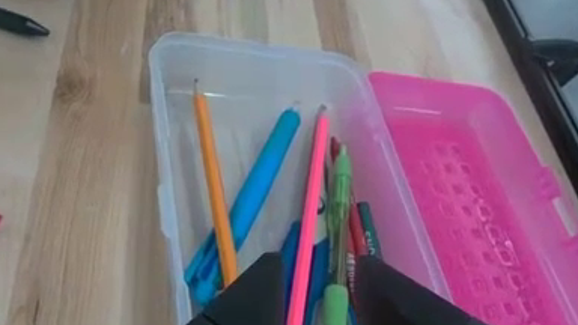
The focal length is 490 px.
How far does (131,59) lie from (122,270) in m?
0.134

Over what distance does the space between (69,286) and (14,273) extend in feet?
0.075

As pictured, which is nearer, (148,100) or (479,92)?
(148,100)

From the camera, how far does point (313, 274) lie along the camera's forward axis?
0.240 metres

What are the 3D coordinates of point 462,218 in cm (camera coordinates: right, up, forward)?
(11.5, -3.8, 32.5)

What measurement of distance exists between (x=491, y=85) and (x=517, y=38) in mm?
83

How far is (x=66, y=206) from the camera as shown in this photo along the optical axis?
0.729 ft

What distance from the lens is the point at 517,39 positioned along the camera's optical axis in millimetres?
499

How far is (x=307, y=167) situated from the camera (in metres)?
0.289

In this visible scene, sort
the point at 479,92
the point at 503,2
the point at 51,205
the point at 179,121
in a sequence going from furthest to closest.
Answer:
the point at 503,2 > the point at 479,92 > the point at 179,121 > the point at 51,205

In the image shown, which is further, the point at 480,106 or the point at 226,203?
the point at 480,106

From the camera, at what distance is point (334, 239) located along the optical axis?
0.839 ft

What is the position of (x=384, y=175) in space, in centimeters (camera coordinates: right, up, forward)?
(5.4, -0.8, 28.0)

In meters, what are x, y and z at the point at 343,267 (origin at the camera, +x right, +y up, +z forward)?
(0.028, -0.053, 0.246)

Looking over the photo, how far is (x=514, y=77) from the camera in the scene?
0.480 metres

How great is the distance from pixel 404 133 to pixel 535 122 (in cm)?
17.2

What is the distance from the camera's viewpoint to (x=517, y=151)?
36.2 cm

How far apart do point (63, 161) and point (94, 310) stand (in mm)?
76

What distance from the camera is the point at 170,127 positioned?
269 mm

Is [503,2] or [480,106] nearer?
[480,106]

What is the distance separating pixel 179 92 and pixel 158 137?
2.43 inches

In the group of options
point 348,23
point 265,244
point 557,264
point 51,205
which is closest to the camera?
point 51,205

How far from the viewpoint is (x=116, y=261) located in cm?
21.8
